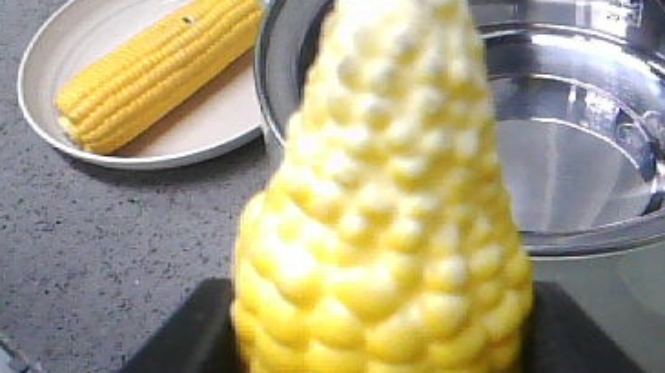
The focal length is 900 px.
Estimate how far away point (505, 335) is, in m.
0.102
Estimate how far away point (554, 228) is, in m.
0.450
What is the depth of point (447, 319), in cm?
9.8
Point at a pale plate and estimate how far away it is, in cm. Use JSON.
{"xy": [221, 119], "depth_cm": 54.4}
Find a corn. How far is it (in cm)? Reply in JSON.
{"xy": [381, 268], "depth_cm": 9.7}
